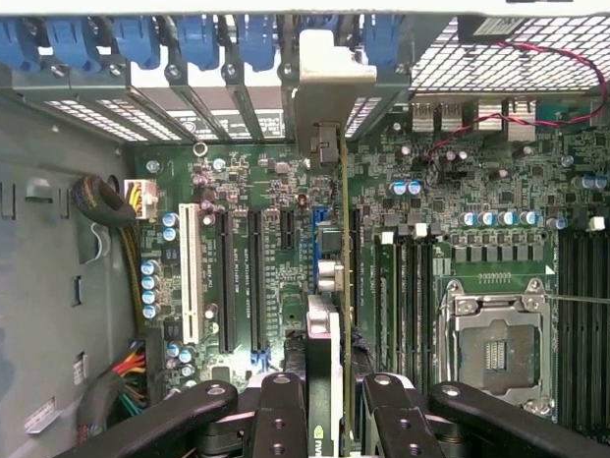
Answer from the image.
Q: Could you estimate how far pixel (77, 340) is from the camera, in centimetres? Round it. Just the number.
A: 19
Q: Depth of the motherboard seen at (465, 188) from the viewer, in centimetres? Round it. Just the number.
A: 25
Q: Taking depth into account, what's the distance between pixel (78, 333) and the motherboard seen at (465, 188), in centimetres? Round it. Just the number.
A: 24
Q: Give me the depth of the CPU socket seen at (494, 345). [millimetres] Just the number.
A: 255
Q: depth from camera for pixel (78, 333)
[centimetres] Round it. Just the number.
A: 19
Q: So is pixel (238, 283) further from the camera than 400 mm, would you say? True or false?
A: False
